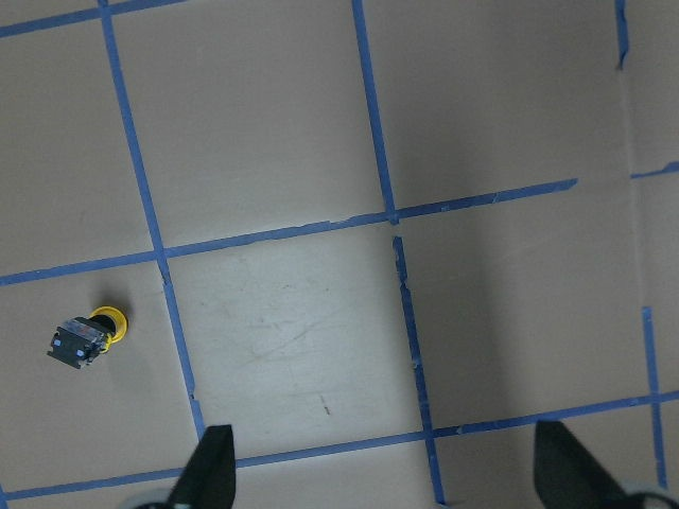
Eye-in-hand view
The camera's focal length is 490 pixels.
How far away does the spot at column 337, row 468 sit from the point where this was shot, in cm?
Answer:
I'd say 54 cm.
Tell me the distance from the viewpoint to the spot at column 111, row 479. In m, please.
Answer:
Depth: 0.55 m.
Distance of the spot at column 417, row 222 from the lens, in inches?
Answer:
Maybe 20 in.
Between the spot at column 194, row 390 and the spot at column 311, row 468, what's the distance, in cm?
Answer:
Approximately 15 cm.
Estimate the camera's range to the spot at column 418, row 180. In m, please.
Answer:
Roughly 0.49 m.
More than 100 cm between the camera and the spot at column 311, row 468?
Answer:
No.
